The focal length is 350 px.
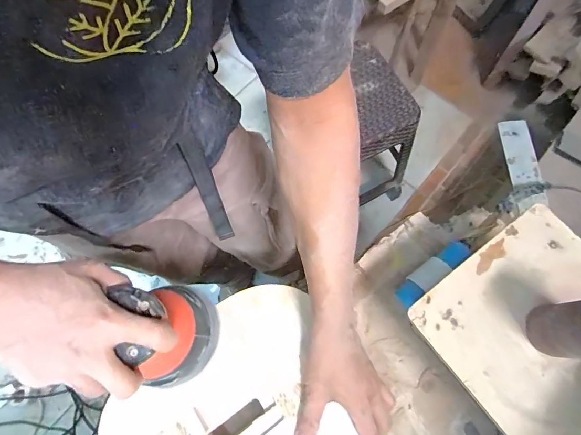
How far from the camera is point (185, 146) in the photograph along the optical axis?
0.416 metres

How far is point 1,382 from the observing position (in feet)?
3.745

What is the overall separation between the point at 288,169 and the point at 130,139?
0.425 ft

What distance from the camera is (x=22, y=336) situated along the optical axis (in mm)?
278

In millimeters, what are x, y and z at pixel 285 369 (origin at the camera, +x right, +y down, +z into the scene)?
(-5, 184, 430)

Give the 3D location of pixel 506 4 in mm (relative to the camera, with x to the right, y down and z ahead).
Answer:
(806, -794, 1278)

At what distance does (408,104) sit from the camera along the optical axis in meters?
0.867

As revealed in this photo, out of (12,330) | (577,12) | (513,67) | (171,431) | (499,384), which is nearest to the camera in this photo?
(12,330)

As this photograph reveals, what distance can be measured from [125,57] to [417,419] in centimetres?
48.9

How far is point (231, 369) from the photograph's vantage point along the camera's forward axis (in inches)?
17.22

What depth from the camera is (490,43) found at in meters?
1.400

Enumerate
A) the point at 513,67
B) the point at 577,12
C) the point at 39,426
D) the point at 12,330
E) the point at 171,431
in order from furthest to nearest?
1. the point at 513,67
2. the point at 39,426
3. the point at 577,12
4. the point at 171,431
5. the point at 12,330

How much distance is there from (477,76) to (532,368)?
1543 millimetres

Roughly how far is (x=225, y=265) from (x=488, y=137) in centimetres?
122.1

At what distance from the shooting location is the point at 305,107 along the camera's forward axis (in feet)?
0.926

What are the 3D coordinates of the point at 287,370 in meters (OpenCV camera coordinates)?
(-0.003, 0.185, 0.429)

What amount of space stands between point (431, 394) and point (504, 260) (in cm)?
20.2

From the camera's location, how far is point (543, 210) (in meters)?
0.377

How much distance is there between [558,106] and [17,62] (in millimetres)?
1444

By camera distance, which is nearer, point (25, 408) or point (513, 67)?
point (25, 408)

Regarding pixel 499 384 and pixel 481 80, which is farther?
pixel 481 80

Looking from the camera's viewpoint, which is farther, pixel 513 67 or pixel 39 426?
pixel 513 67

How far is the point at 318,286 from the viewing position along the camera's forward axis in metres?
0.364
